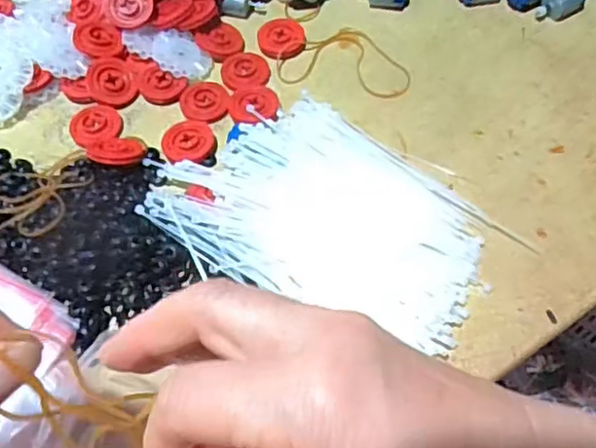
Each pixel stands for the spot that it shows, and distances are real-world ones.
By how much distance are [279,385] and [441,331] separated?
0.553ft

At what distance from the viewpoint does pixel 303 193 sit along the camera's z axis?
353 millimetres

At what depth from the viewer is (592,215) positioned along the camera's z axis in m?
0.347

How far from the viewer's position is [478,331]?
1.039ft

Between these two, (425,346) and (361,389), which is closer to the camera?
(361,389)

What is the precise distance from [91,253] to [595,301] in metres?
0.269

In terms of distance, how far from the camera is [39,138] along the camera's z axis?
39.7 centimetres

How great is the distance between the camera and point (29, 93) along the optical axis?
403 mm

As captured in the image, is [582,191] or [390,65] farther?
[390,65]

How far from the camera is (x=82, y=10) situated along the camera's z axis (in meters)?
0.434

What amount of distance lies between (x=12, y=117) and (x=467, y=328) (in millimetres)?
314

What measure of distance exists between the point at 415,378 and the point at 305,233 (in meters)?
0.176

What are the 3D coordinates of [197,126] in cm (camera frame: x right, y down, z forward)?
(-6.3, -6.1, 38.2)

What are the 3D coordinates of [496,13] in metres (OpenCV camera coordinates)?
(0.140, -0.149, 0.434)

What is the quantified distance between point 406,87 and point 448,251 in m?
0.125

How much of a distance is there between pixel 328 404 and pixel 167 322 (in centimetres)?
6.5

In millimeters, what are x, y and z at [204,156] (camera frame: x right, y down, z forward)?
(-58, -42, 379)

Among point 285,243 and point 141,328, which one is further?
point 285,243

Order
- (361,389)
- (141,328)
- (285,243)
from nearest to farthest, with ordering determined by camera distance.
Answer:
(361,389), (141,328), (285,243)

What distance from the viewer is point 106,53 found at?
0.410 metres

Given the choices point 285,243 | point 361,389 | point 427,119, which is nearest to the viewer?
point 361,389

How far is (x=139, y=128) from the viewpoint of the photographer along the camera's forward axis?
401 millimetres

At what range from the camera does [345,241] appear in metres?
0.341
